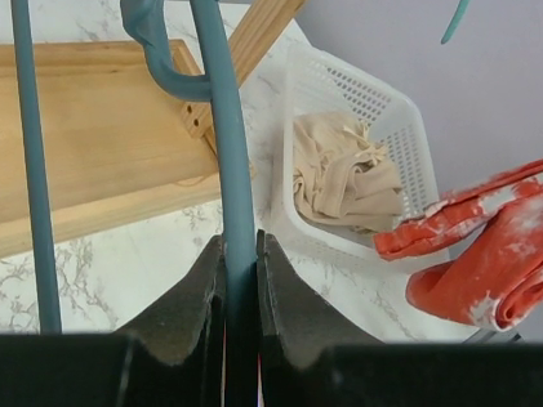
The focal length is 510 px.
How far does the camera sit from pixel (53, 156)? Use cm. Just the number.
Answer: 57.7
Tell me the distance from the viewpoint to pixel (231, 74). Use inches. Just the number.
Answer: 5.1
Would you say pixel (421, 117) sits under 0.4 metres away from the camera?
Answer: No.
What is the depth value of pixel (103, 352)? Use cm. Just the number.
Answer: 3.9
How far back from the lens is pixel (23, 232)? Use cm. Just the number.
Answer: 48.0
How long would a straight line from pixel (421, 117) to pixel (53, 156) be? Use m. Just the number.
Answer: 0.586
